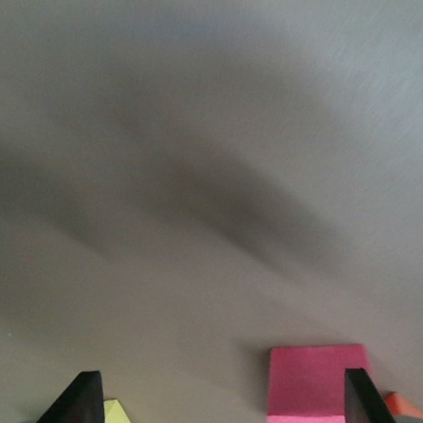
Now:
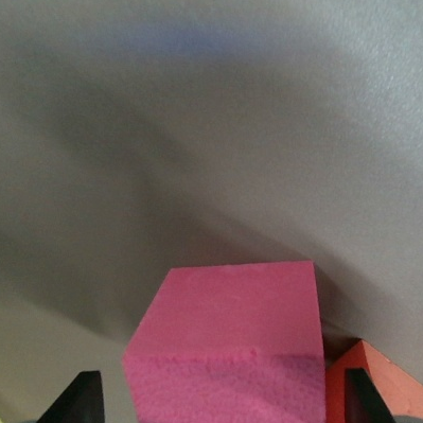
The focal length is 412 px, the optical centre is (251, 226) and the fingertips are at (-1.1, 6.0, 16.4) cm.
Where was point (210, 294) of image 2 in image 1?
[305, 371]
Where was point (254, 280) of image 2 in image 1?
[329, 359]
